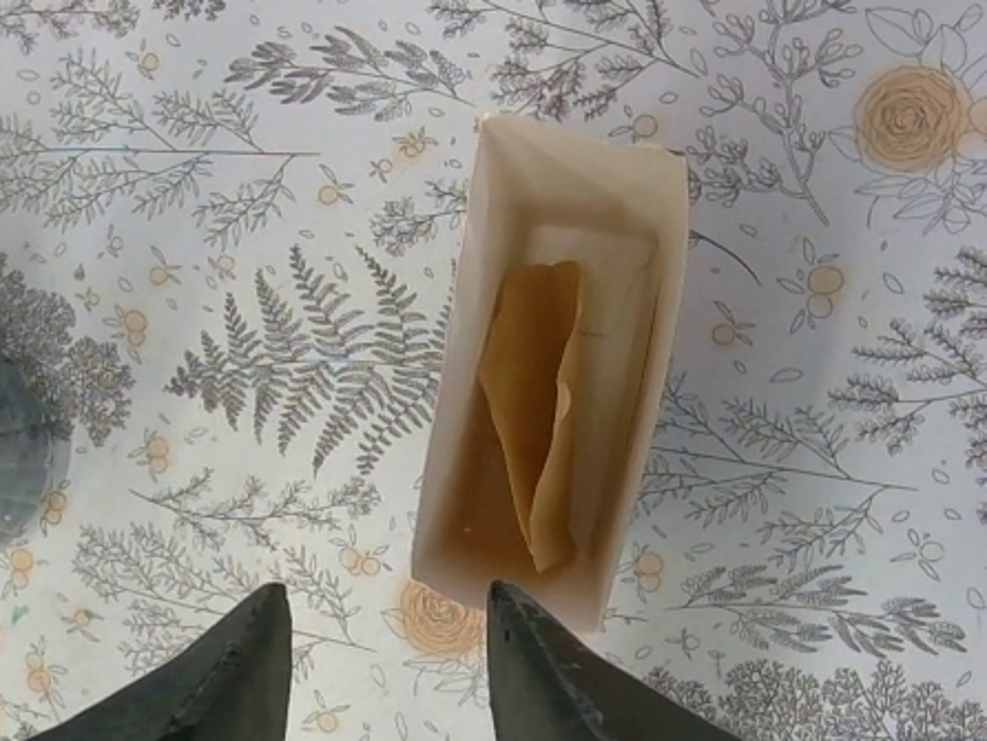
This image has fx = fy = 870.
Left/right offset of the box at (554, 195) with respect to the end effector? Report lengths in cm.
right: 6.1 centimeters
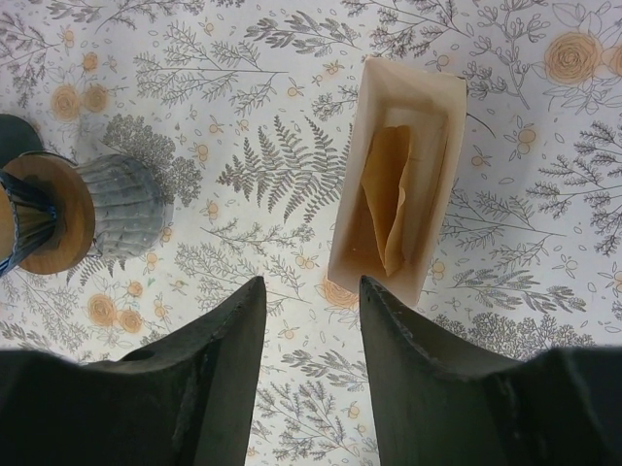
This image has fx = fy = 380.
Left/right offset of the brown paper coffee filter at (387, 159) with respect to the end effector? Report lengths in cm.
right: 5.8 centimeters
